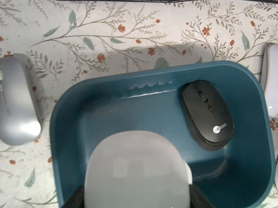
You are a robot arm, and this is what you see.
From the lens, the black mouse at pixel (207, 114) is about 210 mm away.
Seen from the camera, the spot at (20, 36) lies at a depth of 213 mm.
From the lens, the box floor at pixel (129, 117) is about 222 mm away.
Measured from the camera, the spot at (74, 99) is 175 mm away.
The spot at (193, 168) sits 228 mm from the camera.
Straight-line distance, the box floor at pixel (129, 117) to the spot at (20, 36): 192 mm.
